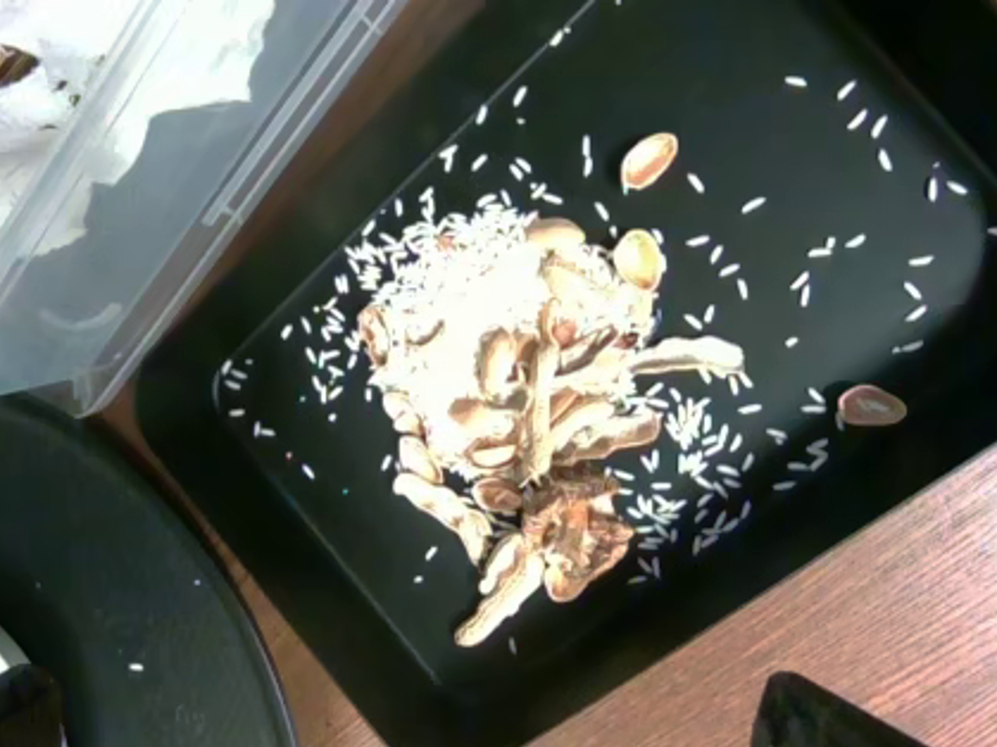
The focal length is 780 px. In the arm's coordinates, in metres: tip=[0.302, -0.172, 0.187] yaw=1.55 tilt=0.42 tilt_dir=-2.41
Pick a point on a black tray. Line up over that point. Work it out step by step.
Black tray: pixel (655, 67)
Spot straight below the gripper: (554, 468)
Offset right in the picture ≈ 0.027 m
Offset up in the picture ≈ 0.131 m
Picture right, in the arm's axes = (cos(yaw), sin(yaw)) = (cos(1.55), sin(1.55)) = (0.021, 1.000)
Picture up, in the arm's axes = (-sin(yaw), cos(yaw)) = (-1.000, 0.021)
Move = offset right × picture right + offset up × picture up = 0.027 × (0.021, 1.000) + 0.131 × (-1.000, 0.021) = (-0.130, 0.030) m
New position = tip + move = (0.302, -0.172) + (-0.130, 0.030) = (0.172, -0.142) m
Length of the move = √((-0.130)² + 0.030²) = 0.133 m
Lined up to begin with (within 0.02 m)? 0.133 ≥ 0.02, so no
